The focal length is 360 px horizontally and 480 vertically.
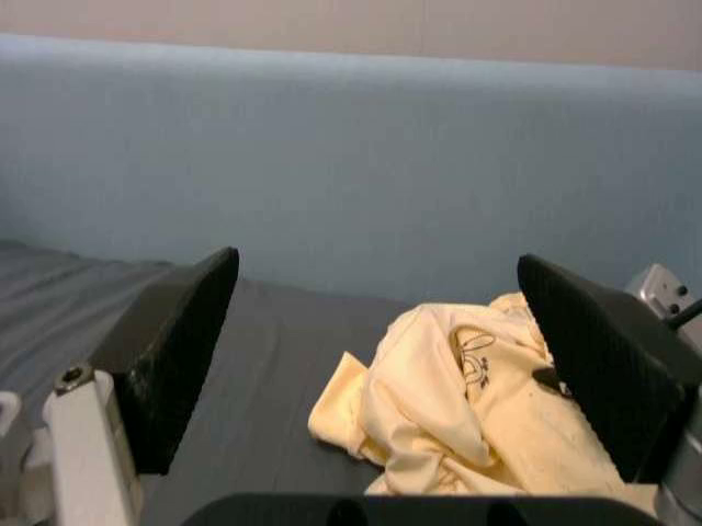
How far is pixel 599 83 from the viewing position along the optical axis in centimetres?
60.9

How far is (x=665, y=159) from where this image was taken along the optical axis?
0.614m

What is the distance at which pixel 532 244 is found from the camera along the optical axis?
679 millimetres

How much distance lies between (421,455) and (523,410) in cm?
11.6

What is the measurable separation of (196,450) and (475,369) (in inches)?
12.79

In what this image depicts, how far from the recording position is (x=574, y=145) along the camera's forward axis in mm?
623

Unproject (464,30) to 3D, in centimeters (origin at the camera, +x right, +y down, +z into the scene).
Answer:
(24.2, -36.2, 72.9)

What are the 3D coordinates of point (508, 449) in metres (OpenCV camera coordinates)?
(0.158, 0.137, 0.347)

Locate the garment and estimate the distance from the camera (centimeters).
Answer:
(461, 406), 35.9 centimeters

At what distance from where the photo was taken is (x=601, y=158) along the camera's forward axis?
623 millimetres

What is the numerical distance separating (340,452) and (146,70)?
62.5 cm

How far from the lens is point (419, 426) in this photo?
1.182 feet

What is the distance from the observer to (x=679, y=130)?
1.971 ft

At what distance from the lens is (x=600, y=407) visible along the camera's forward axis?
0.091m

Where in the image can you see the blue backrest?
(328, 164)

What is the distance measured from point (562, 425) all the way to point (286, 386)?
0.327 m

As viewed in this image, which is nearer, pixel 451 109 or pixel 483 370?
pixel 483 370

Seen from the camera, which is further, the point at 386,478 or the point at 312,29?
the point at 312,29

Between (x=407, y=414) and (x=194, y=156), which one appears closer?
(x=407, y=414)
